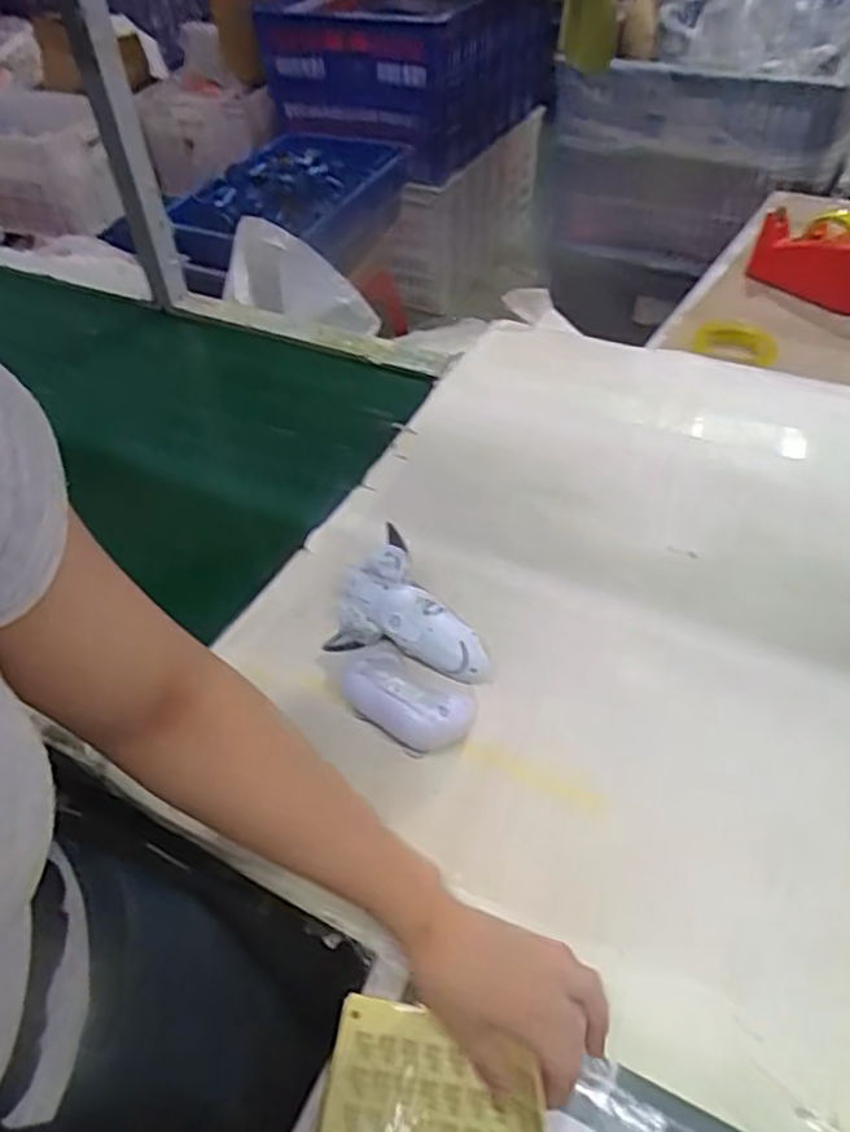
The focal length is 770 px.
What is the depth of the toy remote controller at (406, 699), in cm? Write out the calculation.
Opposite edges: (341, 662), (466, 737)
Physical size ≈ 12.6 cm
Apparent size = √((466 - 341)² + (737 - 662)²) = 146 px
Depth = focal length × physical size / apparent size = 770 × 12.6 / 146 = 66.5 cm
